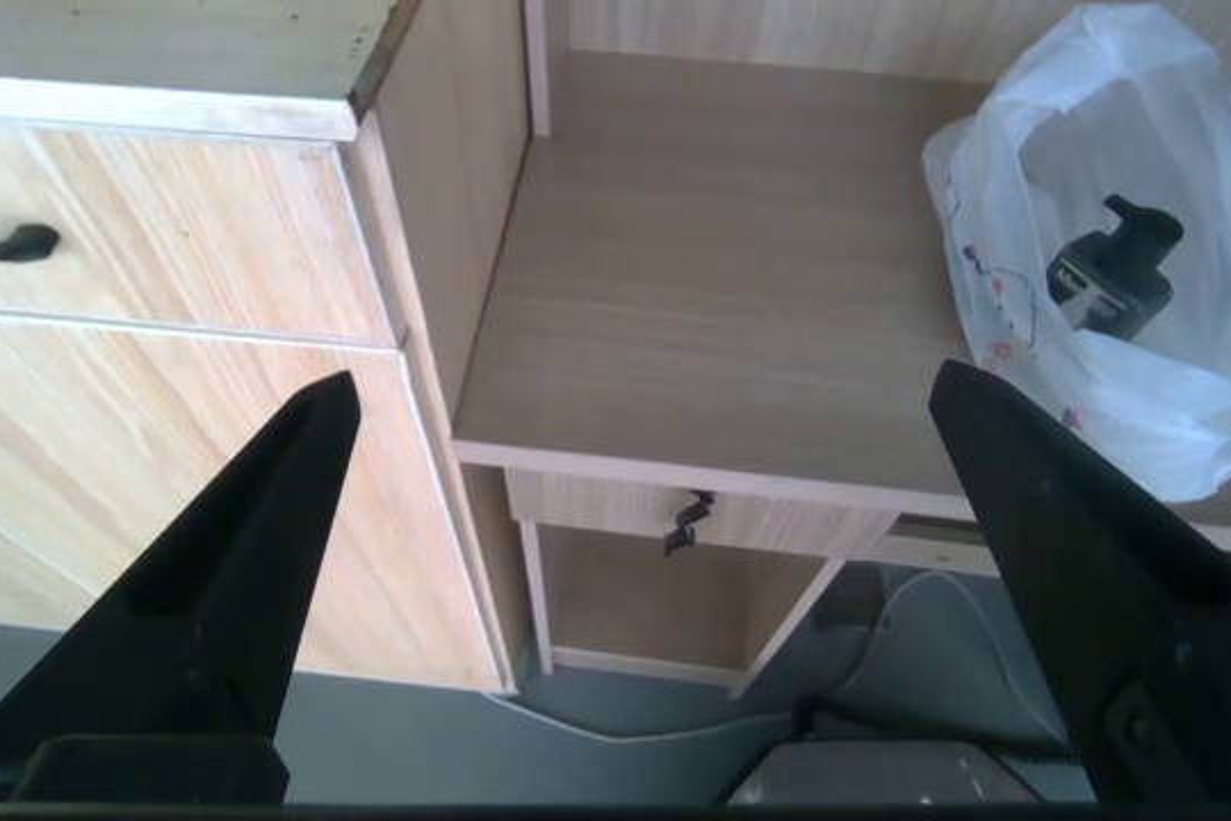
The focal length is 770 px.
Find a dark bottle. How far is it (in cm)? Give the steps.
Pixel: (1111, 293)
Opposite edges: (1083, 235), (1163, 306)
Apparent size = sqrt((1163 - 1083)**2 + (306 - 235)**2) = 107 px
True size ~ 6.2 cm
Depth = focal length * true size / apparent size = 770 * 6.2 / 107 = 44.6 cm
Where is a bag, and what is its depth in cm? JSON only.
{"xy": [1106, 117], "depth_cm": 60.2}
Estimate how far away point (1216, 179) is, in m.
0.51
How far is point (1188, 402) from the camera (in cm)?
41.6
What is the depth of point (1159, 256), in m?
0.45
